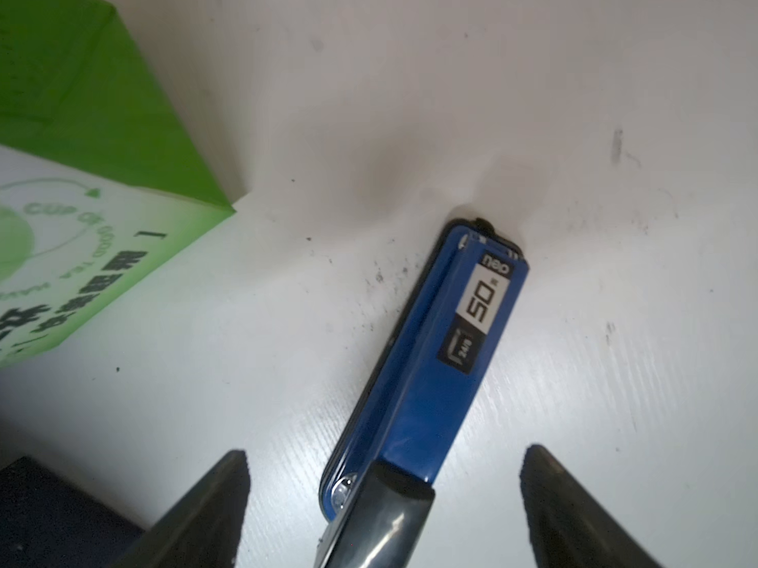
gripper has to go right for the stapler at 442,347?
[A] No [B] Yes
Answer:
B
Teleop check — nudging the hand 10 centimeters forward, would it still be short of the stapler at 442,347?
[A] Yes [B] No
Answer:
B
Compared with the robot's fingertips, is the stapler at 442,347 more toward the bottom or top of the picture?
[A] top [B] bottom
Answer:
A
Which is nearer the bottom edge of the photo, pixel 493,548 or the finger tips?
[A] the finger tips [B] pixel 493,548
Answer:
B
